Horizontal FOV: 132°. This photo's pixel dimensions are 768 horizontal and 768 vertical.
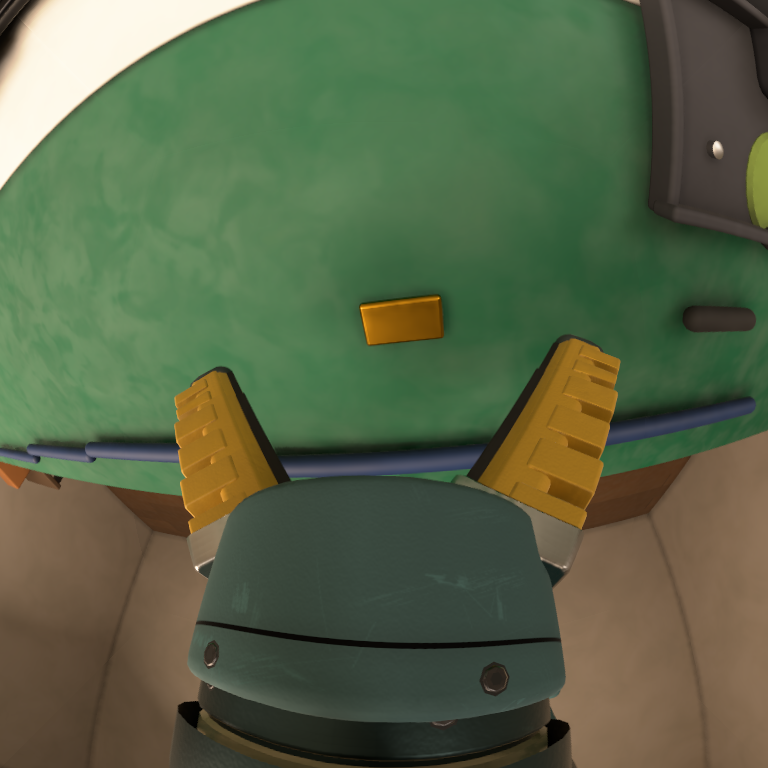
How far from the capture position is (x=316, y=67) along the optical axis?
9.0cm

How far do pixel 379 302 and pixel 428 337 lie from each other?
30 mm

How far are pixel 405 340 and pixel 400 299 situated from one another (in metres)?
0.022

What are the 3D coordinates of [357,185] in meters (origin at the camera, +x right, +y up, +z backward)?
(-0.011, 0.084, -0.124)

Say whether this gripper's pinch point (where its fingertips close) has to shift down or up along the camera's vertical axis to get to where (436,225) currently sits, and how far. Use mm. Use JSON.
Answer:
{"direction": "up", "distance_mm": 69}

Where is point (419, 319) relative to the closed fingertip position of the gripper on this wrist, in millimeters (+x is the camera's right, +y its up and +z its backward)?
(15, 31, -40)

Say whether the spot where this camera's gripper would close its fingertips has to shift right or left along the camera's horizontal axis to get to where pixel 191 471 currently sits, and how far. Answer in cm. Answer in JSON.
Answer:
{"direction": "left", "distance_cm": 5.3}

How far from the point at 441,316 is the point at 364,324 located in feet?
0.124

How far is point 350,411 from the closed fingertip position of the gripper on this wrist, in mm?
92

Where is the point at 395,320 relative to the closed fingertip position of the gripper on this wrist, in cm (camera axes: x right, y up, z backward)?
(0.3, 3.1, -4.1)

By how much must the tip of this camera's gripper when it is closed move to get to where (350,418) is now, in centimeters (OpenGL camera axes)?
(-2.3, -2.2, -9.1)

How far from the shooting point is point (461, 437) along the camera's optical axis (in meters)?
0.217

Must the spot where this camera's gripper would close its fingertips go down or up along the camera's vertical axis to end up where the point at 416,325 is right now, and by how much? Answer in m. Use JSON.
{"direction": "up", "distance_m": 0.028}

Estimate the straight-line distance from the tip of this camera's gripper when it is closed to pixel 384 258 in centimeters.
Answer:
6.3

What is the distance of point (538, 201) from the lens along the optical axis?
122 millimetres

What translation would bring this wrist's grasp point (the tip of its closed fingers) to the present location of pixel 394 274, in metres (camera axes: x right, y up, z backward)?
(0.003, 0.051, -0.032)

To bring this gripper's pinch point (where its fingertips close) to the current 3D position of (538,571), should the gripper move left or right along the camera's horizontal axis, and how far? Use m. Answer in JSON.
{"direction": "right", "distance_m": 0.022}

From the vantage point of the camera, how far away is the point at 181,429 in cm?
8.6

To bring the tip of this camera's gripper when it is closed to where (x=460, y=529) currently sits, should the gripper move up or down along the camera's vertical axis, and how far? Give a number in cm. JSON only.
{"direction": "down", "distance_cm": 1.9}

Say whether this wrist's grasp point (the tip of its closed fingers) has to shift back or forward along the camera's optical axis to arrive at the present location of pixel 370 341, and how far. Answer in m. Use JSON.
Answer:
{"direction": "forward", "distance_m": 0.049}
